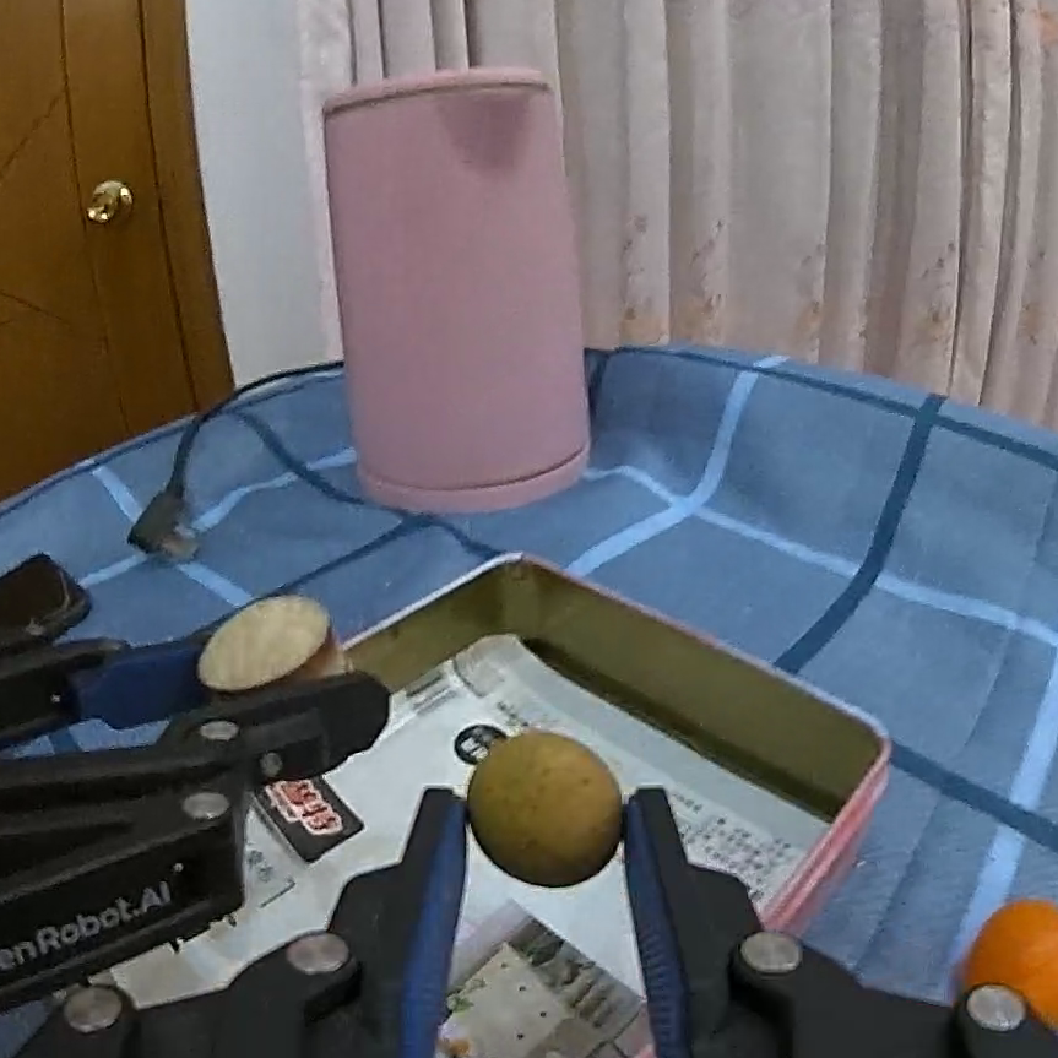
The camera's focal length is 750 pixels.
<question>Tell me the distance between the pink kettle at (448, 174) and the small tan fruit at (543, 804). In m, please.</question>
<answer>I get 0.300 m.</answer>
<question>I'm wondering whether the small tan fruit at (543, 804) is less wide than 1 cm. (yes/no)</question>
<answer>No.</answer>
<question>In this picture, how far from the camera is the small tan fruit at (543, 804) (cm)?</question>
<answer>About 11.3 cm from the camera.</answer>
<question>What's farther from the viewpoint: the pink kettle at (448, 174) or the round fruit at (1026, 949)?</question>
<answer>The pink kettle sits farther back.</answer>
